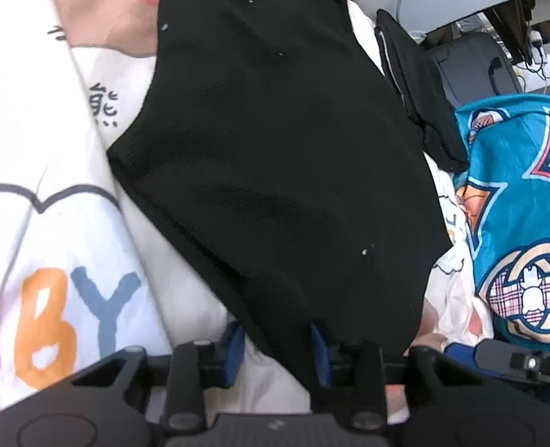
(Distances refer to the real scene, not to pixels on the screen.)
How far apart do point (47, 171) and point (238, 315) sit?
11.8 cm

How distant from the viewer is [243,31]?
20.4 cm

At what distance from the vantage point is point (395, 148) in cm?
34.0

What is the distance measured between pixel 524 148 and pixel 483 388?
600 mm

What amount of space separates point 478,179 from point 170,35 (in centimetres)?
61.3

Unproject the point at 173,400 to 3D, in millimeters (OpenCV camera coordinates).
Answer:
(-24, 41, 61)

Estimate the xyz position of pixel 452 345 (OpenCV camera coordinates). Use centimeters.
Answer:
(13.2, 8.7, 19.2)

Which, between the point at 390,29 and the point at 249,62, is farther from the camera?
the point at 390,29

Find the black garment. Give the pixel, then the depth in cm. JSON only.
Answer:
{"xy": [279, 168], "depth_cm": 19.1}

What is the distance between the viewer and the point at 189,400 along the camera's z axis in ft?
0.203

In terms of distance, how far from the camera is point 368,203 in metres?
0.261

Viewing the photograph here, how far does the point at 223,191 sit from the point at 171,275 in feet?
0.164

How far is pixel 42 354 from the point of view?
91 mm

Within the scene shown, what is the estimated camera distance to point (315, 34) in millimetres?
289

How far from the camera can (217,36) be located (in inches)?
7.11

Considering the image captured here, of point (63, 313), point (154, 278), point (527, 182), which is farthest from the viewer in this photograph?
point (527, 182)

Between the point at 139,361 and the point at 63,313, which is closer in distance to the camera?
the point at 139,361

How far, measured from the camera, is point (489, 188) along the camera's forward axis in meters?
0.514
